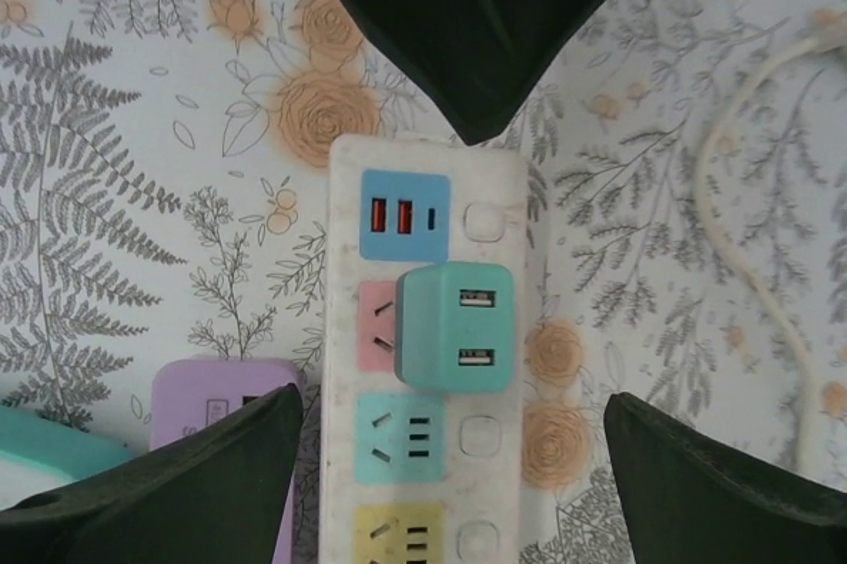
Is it accurate to tell a viewer of this photo that the teal plug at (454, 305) sits on the right side of the purple power strip?
yes
If you sort the purple power strip and the teal plug by x ascending, which is at index 0, the teal plug or the purple power strip?
the purple power strip
